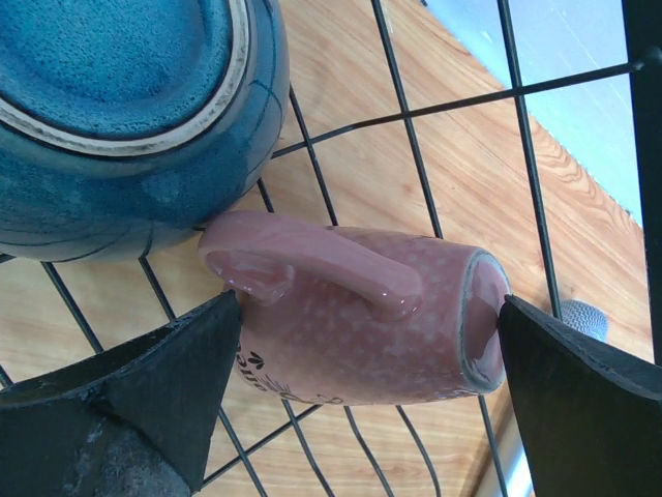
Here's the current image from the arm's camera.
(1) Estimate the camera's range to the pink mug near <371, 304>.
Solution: 129 mm.
